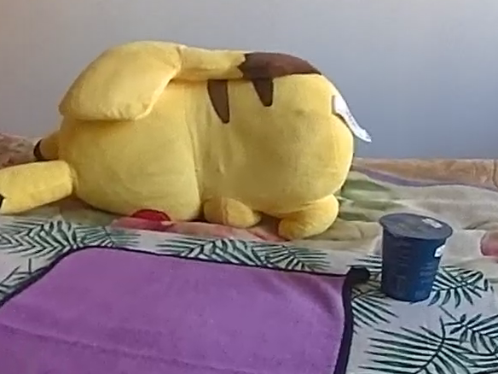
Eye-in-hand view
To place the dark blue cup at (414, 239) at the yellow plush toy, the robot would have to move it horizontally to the left in the image.
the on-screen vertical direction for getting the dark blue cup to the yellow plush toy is up
